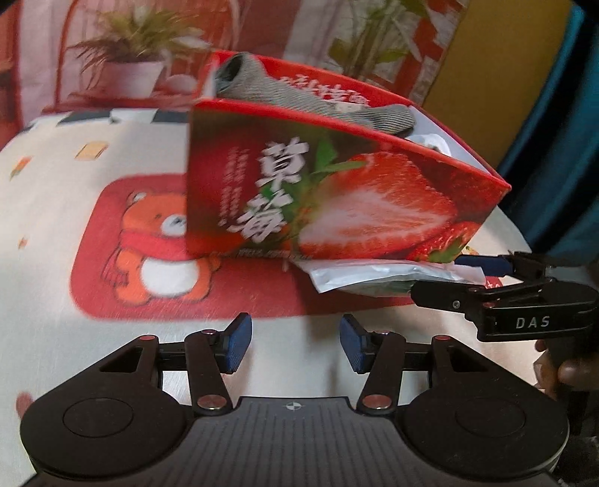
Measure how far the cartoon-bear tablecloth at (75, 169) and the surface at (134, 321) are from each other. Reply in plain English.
The straight-line distance between the cartoon-bear tablecloth at (75, 169) and the surface at (134, 321) is 22.7 cm.
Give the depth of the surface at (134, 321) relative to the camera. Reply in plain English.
Relative to the camera, the surface at (134, 321) sits at a depth of 16.6 cm.
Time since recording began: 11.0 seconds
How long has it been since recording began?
It has been 11.0 seconds since recording began.
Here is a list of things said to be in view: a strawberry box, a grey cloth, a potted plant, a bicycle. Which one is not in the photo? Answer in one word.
Bicycle
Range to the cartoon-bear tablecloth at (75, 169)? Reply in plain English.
In camera coordinates, the cartoon-bear tablecloth at (75, 169) has a depth of 25.0 cm.
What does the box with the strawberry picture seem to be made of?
It seems to be made of cardboard.
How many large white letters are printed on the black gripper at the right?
There are three letters on it.
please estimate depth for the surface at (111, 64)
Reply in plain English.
The surface at (111, 64) is at a depth of 40.0 cm.
